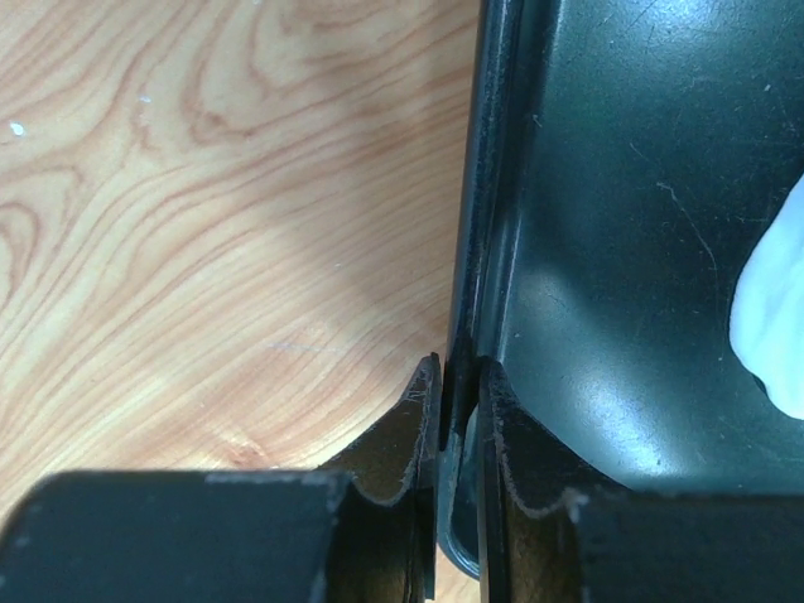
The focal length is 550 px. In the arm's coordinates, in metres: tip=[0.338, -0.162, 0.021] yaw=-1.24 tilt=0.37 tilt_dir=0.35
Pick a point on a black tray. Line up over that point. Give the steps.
Black tray: pixel (659, 107)
Going straight down, the gripper lands at: (461, 371)
Error right in the picture ~ 0.045 m
Error up in the picture ~ 0.068 m
Picture right, in the arm's axes = (cos(yaw), sin(yaw)) = (cos(-1.24), sin(-1.24)) = (0.325, -0.946)
Picture up, in the arm's axes = (-sin(yaw), cos(yaw)) = (0.946, 0.325)
Move = error right * picture right + error up * picture up = 0.045 * (0.325, -0.946) + 0.068 * (0.946, 0.325) = (0.079, -0.020) m
New position = tip + move = (0.338, -0.162) + (0.079, -0.020) = (0.417, -0.182) m
Distance to move = sqrt(0.079**2 + (-0.020)**2) = 0.081 m
Lined up already (within 0.02 m)? 0.081 >= 0.02, so no
